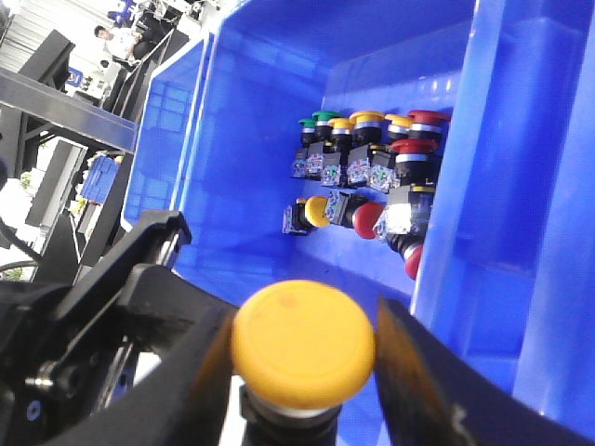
Q: is the yellow button seen at (x=302, y=338) thinner than 14 mm across
Reply YES or NO.
A: NO.
Q: What's the distance from my viewpoint to the blue bin seen at (x=170, y=116)? Reply in plain English.
A: Looking through the camera, the blue bin seen at (x=170, y=116) is about 901 mm away.
